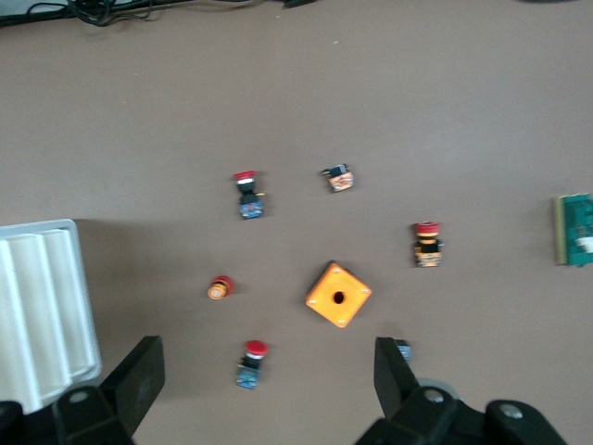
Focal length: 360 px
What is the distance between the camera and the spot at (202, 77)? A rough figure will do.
61 centimetres.
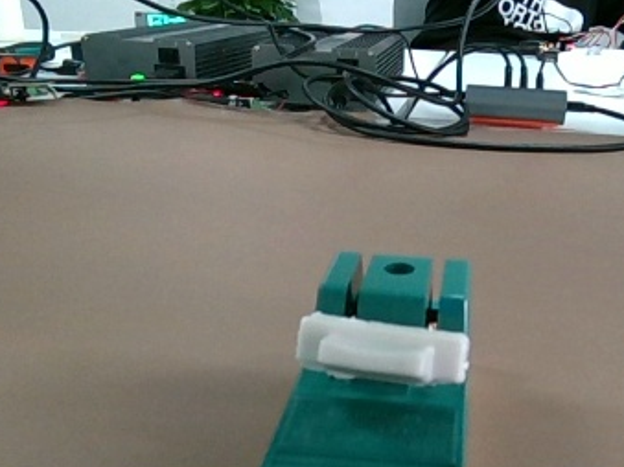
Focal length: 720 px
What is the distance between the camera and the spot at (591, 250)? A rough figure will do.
35 centimetres.
